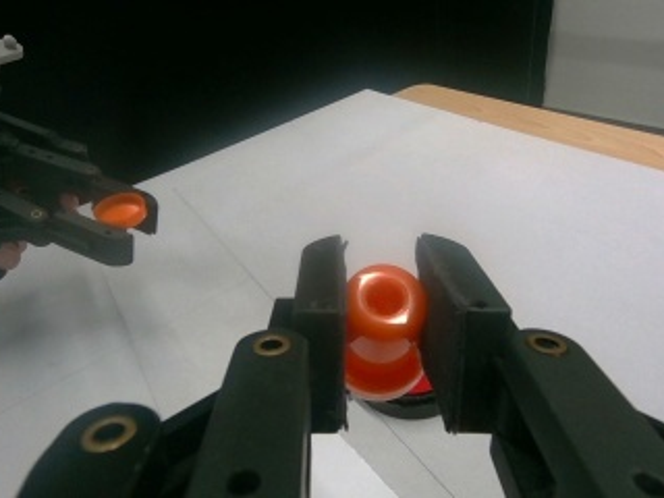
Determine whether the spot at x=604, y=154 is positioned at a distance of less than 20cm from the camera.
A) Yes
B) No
B)
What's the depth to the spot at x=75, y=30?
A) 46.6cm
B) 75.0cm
A)
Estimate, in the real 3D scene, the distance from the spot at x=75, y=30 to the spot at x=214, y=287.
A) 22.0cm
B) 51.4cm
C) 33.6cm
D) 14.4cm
C)
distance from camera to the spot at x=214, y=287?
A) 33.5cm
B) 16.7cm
A)
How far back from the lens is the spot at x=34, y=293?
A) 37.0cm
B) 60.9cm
A)
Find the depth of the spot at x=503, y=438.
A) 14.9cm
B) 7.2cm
B)
